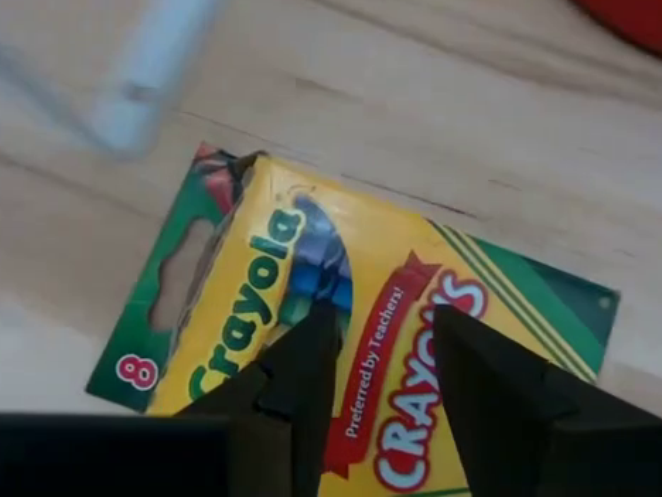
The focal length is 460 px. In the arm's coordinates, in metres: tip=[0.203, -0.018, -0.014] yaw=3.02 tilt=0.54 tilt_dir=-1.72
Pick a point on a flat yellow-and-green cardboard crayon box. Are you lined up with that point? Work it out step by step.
Flat yellow-and-green cardboard crayon box: pixel (355, 327)
Going straight down, the gripper lands at: (387, 322)
Error right in the image ≈ -0.008 m
Error up in the image ≈ -0.001 m
Image right, in the arm's axes = (cos(yaw), sin(yaw)) = (cos(3.02), sin(3.02)) = (-0.993, 0.121)
Image up, in the arm's axes = (-sin(yaw), cos(yaw)) = (-0.121, -0.993)
Move = error right * image right + error up * image up = -0.008 * (-0.993, 0.121) + (-0.001) * (-0.121, -0.993) = (0.008, 0.000) m
Goal = tip + move = (0.203, -0.018) + (0.008, 0.000) = (0.211, -0.018) m
Distance to move = sqrt(0.008^2 + 0.000^2) = 0.008 m
Lined up (within 0.02 m)? 0.008 < 0.02, so yes
